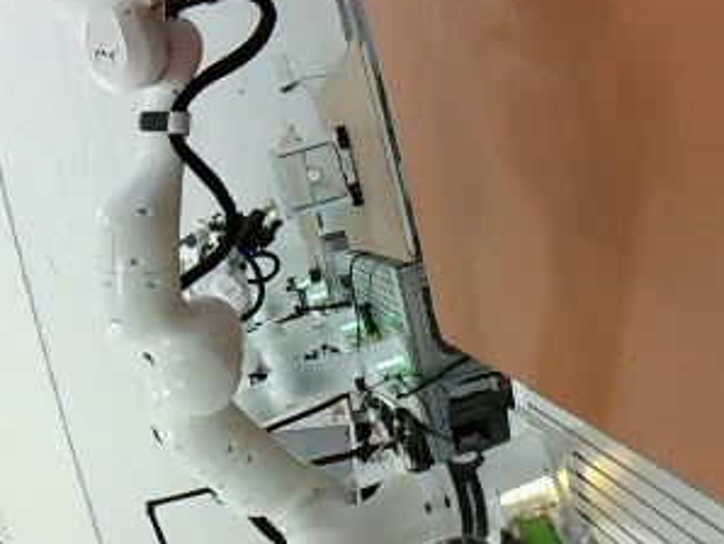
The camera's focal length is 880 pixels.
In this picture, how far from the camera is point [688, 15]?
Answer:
About 0.49 metres.
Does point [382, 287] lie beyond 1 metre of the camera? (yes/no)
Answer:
Yes.
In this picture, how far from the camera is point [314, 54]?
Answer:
About 3.95 metres from the camera.
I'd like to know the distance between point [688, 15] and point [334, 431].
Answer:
Close to 2.98 metres.
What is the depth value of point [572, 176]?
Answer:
It's roughly 0.74 metres from the lens.
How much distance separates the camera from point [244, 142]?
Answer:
3.87 metres.
